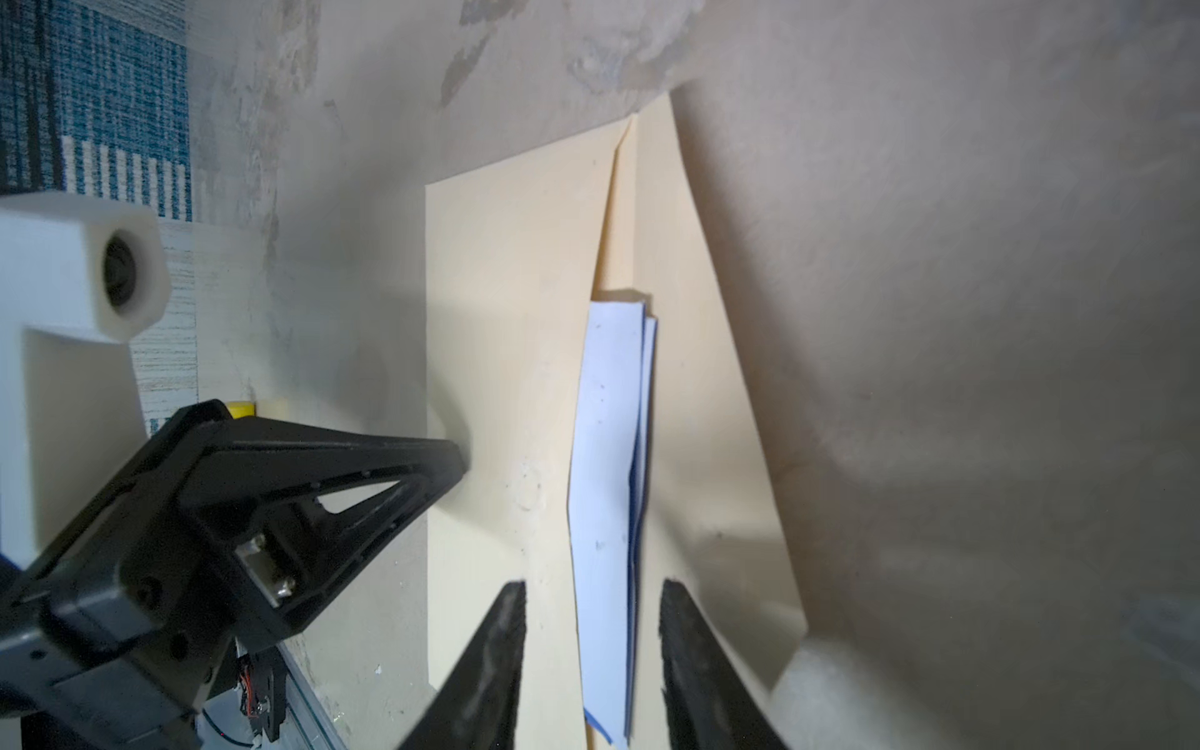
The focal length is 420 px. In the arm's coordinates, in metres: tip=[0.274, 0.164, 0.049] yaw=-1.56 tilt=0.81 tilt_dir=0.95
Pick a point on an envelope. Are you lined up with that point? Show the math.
Envelope: at (569, 225)
Spot straight below the gripper: (665, 556)
Gap right in the image ≈ -0.034 m
Gap up in the image ≈ 0.093 m
Image right, in the arm's axes = (cos(yaw), sin(yaw)) = (cos(-1.56), sin(-1.56)) = (0.011, -1.000)
Image up, in the arm's axes = (-sin(yaw), cos(yaw)) = (1.000, 0.011)
Move = gap right * image right + gap up * image up = -0.034 * (0.011, -1.000) + 0.093 * (1.000, 0.011) = (0.093, 0.035) m
New position = tip + move = (0.274, 0.164) + (0.093, 0.035) = (0.367, 0.199) m
Distance to move = sqrt(0.093^2 + 0.035^2) = 0.099 m
Lined up (within 0.02 m)? 0.099 >= 0.02, so no
